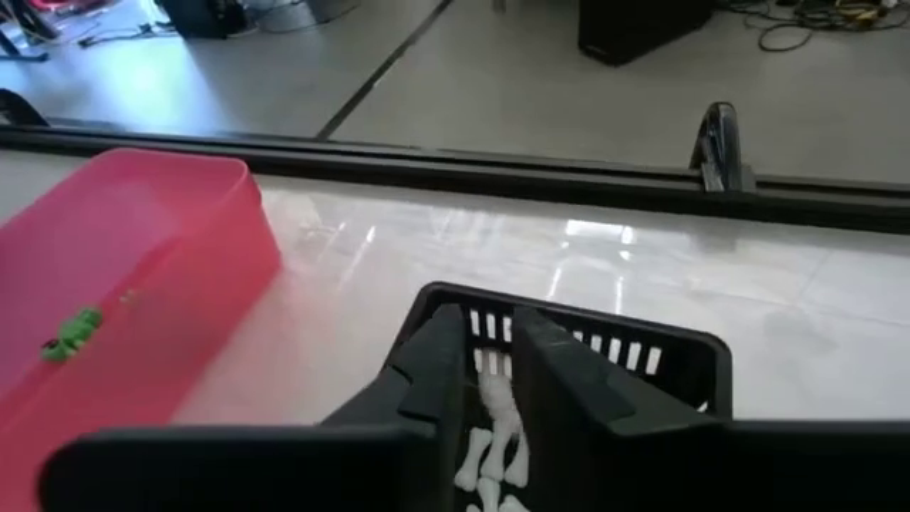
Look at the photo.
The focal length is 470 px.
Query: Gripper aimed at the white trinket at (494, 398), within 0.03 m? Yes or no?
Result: No
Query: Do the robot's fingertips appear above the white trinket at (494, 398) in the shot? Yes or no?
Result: Yes
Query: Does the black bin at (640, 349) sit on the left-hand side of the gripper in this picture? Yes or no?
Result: No
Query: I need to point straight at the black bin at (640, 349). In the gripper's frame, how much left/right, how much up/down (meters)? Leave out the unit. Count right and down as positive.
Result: (0.061, 0.039)
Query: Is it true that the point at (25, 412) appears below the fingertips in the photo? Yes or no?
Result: Yes
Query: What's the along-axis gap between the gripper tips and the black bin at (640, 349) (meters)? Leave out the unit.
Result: 0.057
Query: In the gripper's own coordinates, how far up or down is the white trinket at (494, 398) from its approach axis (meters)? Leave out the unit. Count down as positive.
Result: 0.074
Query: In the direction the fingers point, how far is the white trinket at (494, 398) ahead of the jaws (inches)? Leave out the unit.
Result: 2.9
